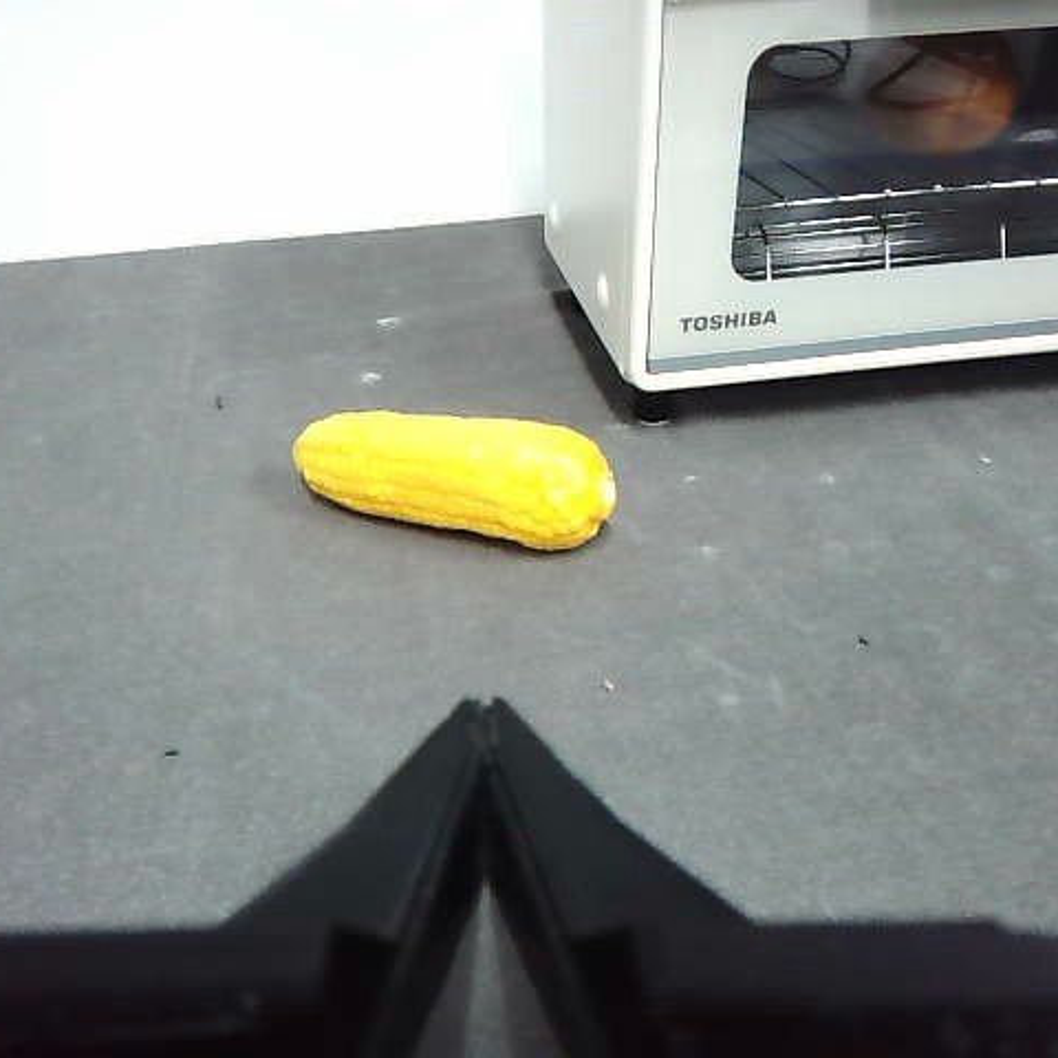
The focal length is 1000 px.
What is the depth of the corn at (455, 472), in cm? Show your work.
True size ≈ 4.2 cm
Opposite edges: (446, 528), (464, 417)
Size in the image = √((464 - 446)² + (528 - 417)²) = 112 px
Depth = focal length · true size / size in the image = 1000 · 4.2 / 112 = 37.5 cm
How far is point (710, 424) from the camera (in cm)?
45.1
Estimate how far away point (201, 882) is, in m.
0.26
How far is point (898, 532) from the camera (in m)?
0.37
